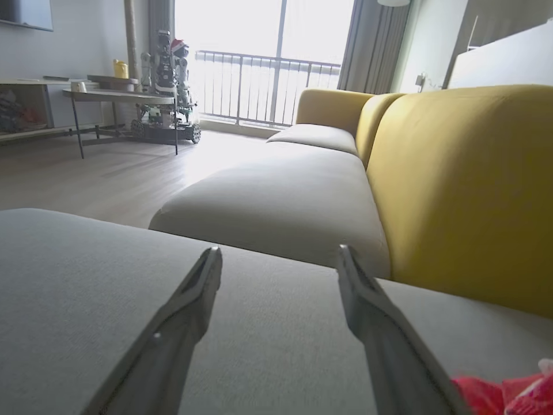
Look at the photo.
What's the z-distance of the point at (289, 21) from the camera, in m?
Roughly 2.973 metres

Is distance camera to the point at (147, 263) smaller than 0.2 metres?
No

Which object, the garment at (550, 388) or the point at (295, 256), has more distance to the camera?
The point at (295, 256)

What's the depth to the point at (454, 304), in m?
Roughly 0.393 metres

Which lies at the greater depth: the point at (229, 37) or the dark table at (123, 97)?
The point at (229, 37)

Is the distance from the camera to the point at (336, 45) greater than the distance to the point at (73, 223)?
Yes

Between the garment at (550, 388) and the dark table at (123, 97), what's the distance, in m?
Roughly 2.348 metres

